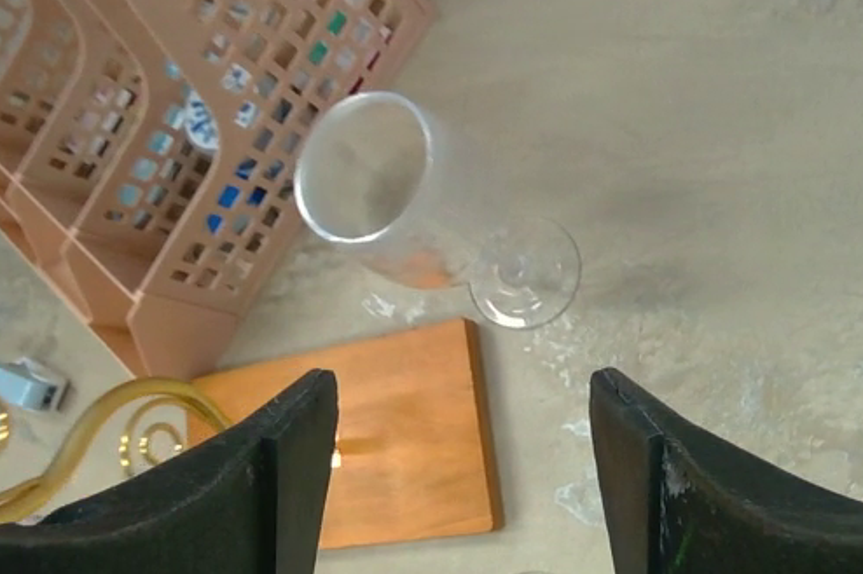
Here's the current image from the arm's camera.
**Question:** how far forward must the claw go to be level with the gold curl at pixel (20, 499)
A: 8.0 cm
B: 1.8 cm
C: 17.0 cm
D: 3.8 cm
**Answer:** B

**Question:** Left or right: which way must the jaws travel to line up with the gold curl at pixel (20, 499)?
A: left
B: right
**Answer:** A

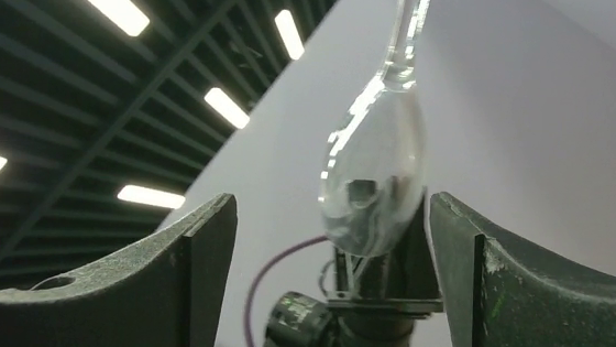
**Question:** how far forward must the claw go to be level with the stem at pixel (410, 1)
A: 1.8 cm
B: 2.8 cm
C: 4.3 cm
D: 1.2 cm
**Answer:** C

**Question:** Left or right: which way must the jaws travel to line up with the stem at pixel (410, 1)?
A: right
B: left
**Answer:** A

